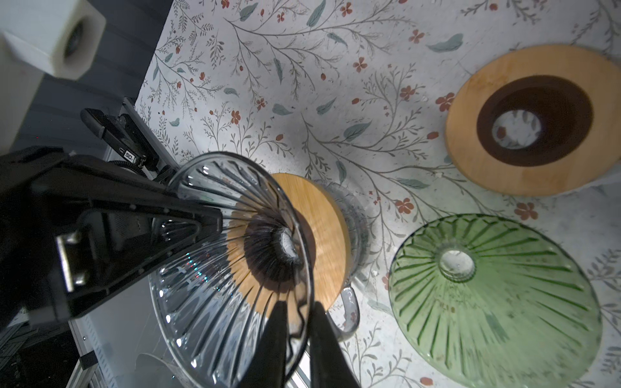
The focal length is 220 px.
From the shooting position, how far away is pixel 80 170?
106 millimetres

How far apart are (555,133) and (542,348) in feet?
0.442

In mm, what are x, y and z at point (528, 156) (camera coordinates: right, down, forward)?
(164, -22, 156)

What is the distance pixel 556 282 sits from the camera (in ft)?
0.391

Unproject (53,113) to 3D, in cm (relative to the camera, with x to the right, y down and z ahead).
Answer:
(-45.2, -13.0, 40.0)

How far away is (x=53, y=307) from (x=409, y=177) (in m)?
0.254

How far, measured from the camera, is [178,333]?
0.124 m

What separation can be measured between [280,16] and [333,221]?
0.892 ft

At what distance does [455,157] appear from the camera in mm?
174

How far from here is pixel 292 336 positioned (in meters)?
0.089

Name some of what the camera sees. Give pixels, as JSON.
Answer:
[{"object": "loose wooden ring", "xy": [534, 120]}, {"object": "green glass cone", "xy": [487, 295]}]

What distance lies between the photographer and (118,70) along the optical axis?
1.389 feet

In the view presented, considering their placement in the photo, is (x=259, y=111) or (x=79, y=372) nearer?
(x=259, y=111)

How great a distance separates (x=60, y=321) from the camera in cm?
10.0

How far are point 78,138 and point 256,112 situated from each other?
16.81 inches

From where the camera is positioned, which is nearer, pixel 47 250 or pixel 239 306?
pixel 47 250

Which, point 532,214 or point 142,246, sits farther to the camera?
point 532,214

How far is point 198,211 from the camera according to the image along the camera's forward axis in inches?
5.08
